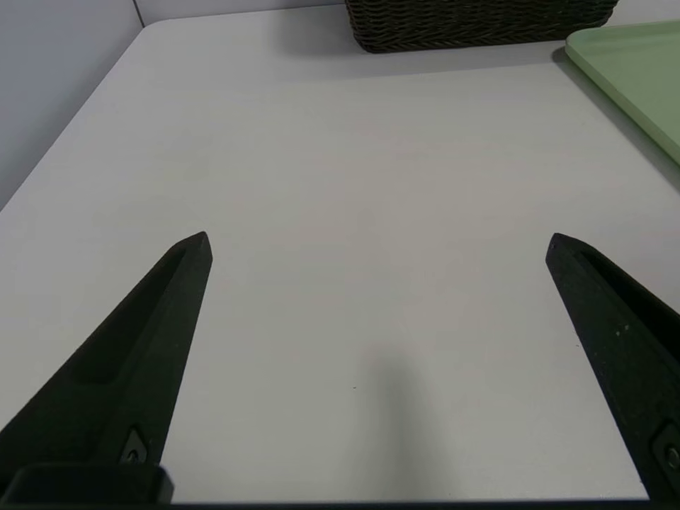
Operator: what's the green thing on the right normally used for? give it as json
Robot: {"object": "green tray", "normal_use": "holding or carrying items"}
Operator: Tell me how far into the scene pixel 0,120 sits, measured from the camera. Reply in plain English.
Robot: Relative to the camera, pixel 0,120 sits at a depth of 33.9 cm.
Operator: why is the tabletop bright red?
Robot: it isn't red, the tabletop is white.
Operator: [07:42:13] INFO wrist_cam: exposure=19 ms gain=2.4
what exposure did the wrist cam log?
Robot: the logged exposure was 19 ms.
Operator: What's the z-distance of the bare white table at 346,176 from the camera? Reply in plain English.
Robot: The z-distance from the camera to the bare white table at 346,176 is 30.2 cm.
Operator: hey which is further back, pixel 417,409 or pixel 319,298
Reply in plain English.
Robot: Of pixel 417,409 and pixel 319,298, the more remote from the camera is pixel 319,298.
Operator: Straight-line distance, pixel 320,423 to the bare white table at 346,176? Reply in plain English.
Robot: From pixel 320,423 to the bare white table at 346,176 it is 16.8 cm.
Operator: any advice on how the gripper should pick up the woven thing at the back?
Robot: grip it gently by its rim or side wall so the weave doesn't get crushed.
